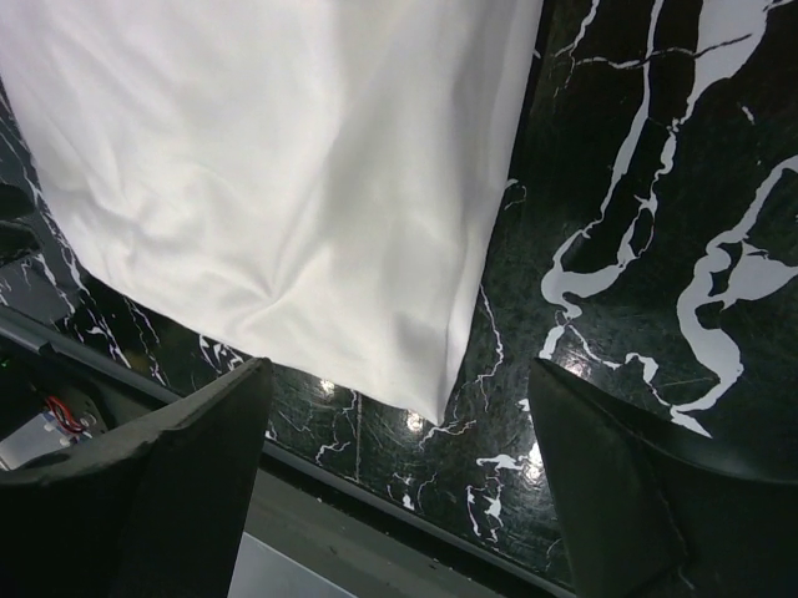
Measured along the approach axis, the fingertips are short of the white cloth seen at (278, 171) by fifty-six millimetres.
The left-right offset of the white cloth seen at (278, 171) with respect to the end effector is thirty-nine millimetres left.
